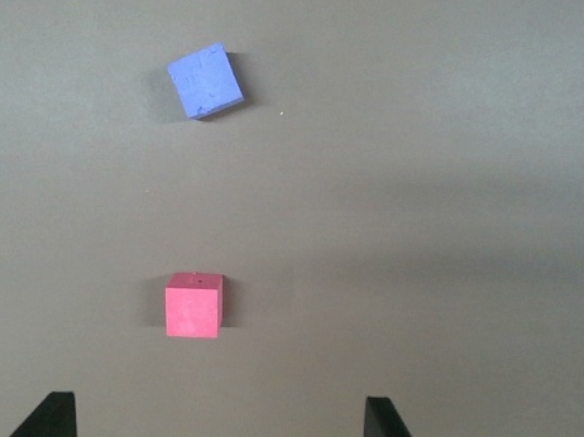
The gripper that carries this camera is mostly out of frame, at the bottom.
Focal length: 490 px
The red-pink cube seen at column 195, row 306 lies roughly 39.5 centimeters from the fingertips.
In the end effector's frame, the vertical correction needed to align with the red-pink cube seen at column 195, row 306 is 4.8 centimeters down.
